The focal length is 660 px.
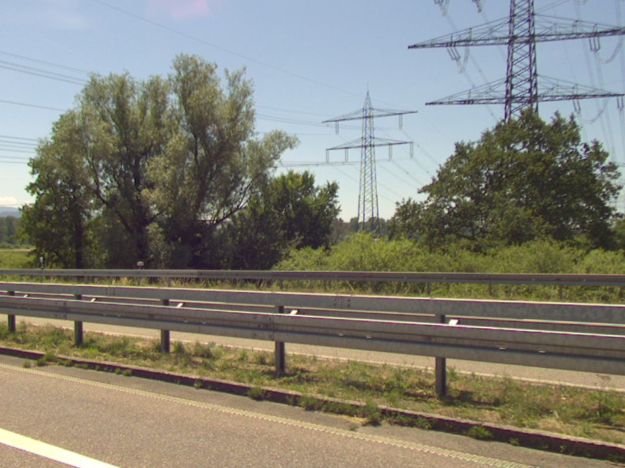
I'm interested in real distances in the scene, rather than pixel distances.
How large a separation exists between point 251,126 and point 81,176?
1131cm

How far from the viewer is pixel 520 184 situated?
45.1m

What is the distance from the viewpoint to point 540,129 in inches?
1773

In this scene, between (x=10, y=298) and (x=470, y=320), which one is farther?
(x=10, y=298)

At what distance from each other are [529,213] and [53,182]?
32.4 m

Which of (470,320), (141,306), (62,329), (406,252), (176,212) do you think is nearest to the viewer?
(470,320)

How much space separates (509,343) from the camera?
20.2ft

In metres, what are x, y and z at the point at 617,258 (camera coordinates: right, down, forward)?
(14.90, 1.18, 34.91)

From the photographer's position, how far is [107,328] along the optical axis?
426 inches

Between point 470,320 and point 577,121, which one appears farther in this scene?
point 577,121

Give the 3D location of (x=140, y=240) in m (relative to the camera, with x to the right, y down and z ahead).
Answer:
(-12.37, 0.48, 46.33)

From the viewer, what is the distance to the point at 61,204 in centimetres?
4572

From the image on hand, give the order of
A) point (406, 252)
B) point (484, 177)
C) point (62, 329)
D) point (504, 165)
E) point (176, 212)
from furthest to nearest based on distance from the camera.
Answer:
point (484, 177)
point (504, 165)
point (176, 212)
point (406, 252)
point (62, 329)

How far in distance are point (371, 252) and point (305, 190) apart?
880 inches

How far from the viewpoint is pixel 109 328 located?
1079 cm

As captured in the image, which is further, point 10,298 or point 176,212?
point 176,212

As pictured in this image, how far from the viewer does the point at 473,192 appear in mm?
46033

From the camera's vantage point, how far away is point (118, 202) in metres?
41.9

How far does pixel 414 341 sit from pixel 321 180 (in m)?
51.8

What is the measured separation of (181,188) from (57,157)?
29.1ft

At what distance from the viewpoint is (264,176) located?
45.1 m

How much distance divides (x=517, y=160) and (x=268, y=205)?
19.5 meters

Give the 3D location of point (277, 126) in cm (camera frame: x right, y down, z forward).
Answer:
(-247, -716, 4531)
